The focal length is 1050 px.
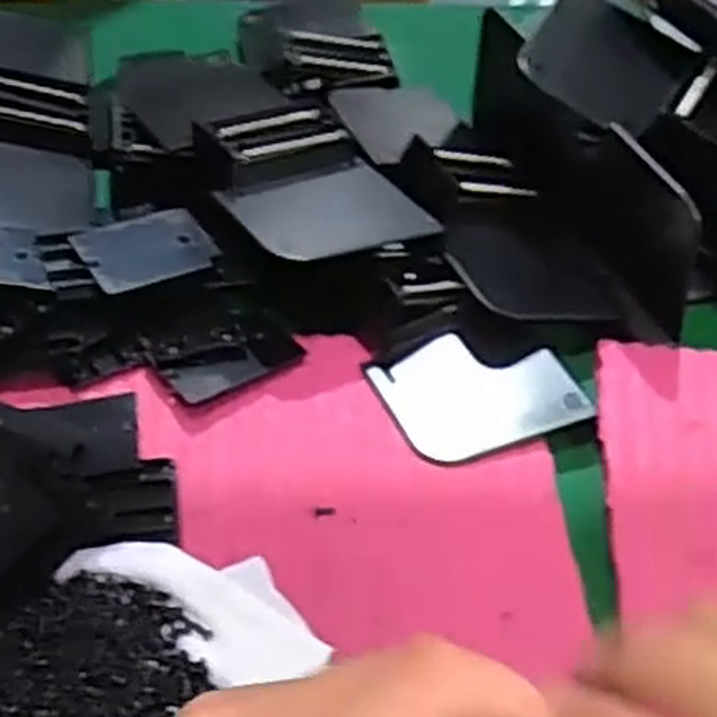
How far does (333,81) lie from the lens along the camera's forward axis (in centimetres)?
51.5

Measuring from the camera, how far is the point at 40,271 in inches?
16.25

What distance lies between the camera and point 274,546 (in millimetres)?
362

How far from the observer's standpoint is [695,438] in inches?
16.22

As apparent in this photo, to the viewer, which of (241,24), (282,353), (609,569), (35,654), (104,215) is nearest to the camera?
(35,654)

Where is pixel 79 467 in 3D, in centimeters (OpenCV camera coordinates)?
(-9.9, 3.9, 36.4)

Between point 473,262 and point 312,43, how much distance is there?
16.0 cm

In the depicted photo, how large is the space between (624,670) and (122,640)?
16.4cm

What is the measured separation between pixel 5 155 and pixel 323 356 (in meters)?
0.17

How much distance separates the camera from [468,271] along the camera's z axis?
422 millimetres

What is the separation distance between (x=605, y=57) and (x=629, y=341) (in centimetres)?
11.6

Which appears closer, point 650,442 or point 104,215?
point 650,442

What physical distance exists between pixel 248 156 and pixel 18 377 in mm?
129

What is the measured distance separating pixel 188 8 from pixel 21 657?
0.38 meters

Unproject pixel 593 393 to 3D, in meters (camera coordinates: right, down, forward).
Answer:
(0.093, 0.015, 0.425)

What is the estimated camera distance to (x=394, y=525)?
374 millimetres

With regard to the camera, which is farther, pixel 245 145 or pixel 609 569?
pixel 245 145

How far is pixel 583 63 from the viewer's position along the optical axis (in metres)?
0.45

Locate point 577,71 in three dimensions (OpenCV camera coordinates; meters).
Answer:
(0.088, -0.115, 0.443)

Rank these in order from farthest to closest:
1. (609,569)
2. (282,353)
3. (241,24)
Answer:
(241,24)
(282,353)
(609,569)

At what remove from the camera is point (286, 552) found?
0.36 metres

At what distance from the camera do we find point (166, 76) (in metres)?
0.50

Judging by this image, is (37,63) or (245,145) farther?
(37,63)
